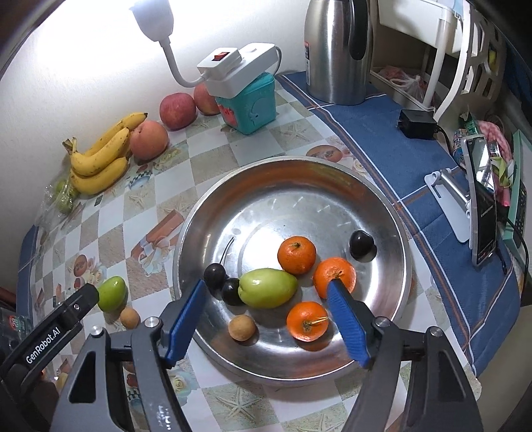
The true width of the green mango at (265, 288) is 3 cm.
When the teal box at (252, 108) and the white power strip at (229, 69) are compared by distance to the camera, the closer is the white power strip.
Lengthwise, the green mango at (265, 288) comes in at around 5 cm.
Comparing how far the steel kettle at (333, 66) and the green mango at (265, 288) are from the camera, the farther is the steel kettle.
